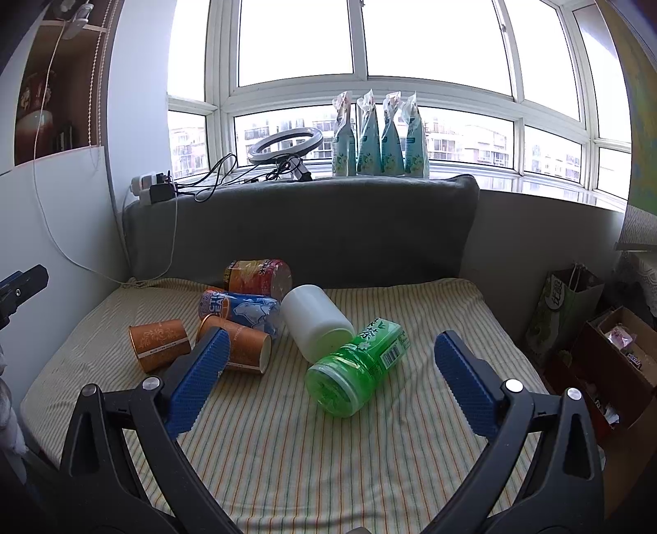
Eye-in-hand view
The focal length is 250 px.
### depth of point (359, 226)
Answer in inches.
18.1 inches

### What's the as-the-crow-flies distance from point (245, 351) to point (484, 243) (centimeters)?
48.0 centimeters

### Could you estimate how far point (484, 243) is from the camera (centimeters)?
45.7 centimeters

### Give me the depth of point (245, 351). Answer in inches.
10.4 inches

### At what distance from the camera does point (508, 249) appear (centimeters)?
45.7 centimeters

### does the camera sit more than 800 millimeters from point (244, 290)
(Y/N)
N

